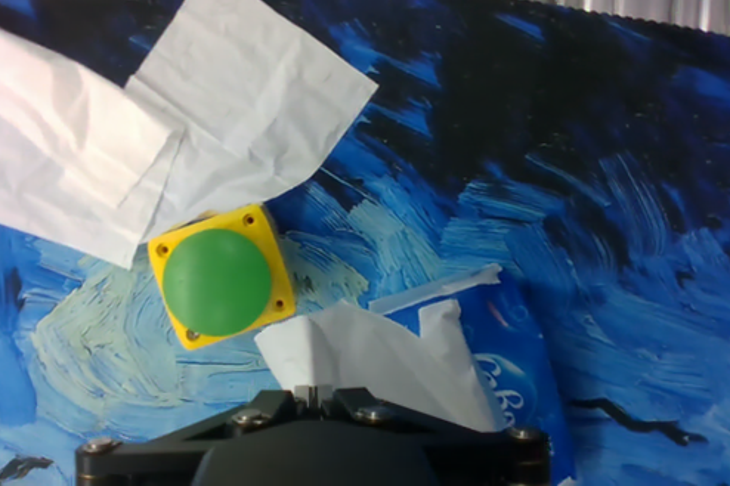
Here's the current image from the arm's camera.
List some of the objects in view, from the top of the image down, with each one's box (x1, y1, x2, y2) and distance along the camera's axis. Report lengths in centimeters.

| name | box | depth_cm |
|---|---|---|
| blue tissue packet | [369, 266, 575, 485] | 41.0 |
| white tissue | [418, 298, 505, 430] | 38.5 |

